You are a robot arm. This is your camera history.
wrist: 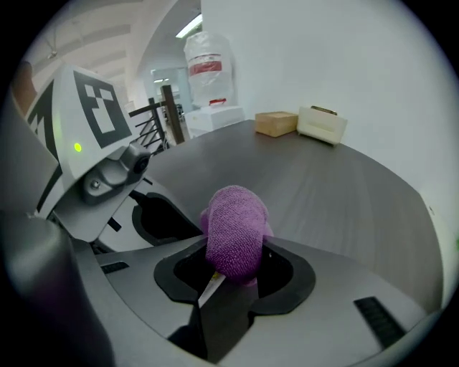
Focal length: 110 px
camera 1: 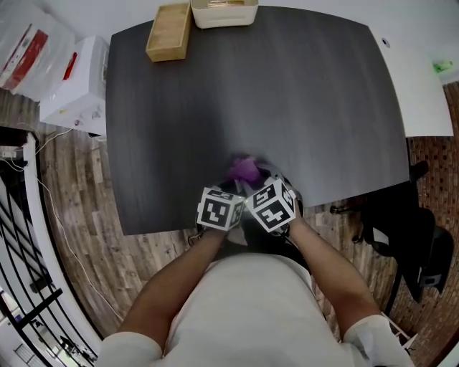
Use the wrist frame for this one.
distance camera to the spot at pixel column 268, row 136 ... 0.42 m
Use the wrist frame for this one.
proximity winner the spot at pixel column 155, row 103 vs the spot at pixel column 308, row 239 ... the spot at pixel column 308, row 239
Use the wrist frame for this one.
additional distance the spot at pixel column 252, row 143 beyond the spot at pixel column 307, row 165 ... 0.11 m
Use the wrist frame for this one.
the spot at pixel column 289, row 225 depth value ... 0.15 m
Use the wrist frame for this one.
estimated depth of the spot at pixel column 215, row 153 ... 0.33 m
